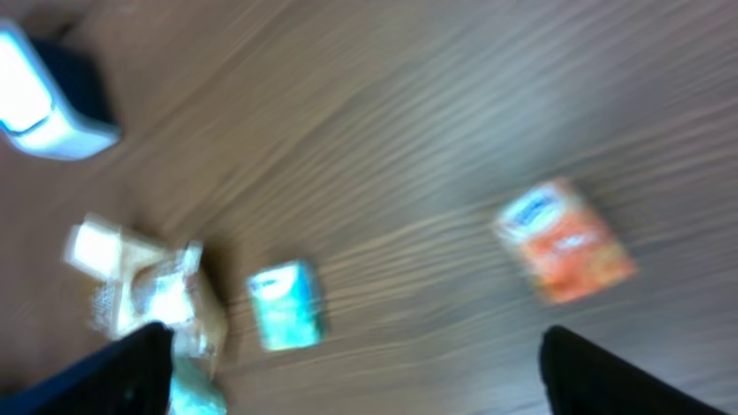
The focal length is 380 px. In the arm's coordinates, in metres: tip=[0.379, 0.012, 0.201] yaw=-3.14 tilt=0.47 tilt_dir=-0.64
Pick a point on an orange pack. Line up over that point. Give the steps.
Orange pack: at (562, 240)
Where the gripper would land: (471, 213)
Error right in the image ≈ 0.061 m
Error up in the image ≈ -0.008 m
Image right, in the arm's axes = (cos(yaw), sin(yaw)) = (cos(-3.14), sin(-3.14)) = (-1.000, -0.002)
Image up, in the arm's axes = (-sin(yaw), cos(yaw)) = (0.002, -1.000)
Move = error right · image right + error up · image up = 0.061 · (-1.000, -0.002) + (-0.008) · (0.002, -1.000) = (-0.061, 0.008) m
Goal = tip + move = (0.379, 0.012) + (-0.061, 0.008) = (0.318, 0.020) m
Distance to move = √((-0.061)² + 0.008²) = 0.062 m
Lined up before moving (within 0.02 m)? 0.062 ≥ 0.02, so no
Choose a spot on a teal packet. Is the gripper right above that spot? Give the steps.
Teal packet: at (280, 287)
Where the gripper would land: (471, 213)
Error right in the image ≈ -0.159 m
Error up in the image ≈ -0.075 m
Image right, in the arm's axes = (cos(yaw), sin(yaw)) = (cos(-3.14), sin(-3.14)) = (-1.000, -0.002)
Image up, in the arm's axes = (-sin(yaw), cos(yaw)) = (0.002, -1.000)
Move = error right · image right + error up · image up = -0.159 · (-1.000, -0.002) + (-0.075) · (0.002, -1.000) = (0.159, 0.075) m
Goal = tip + move = (0.379, 0.012) + (0.159, 0.075) = (0.538, 0.087) m
Distance to move = √(0.159² + 0.075²) = 0.176 m
Lined up (within 0.02 m)? 0.176 ≥ 0.02, so no
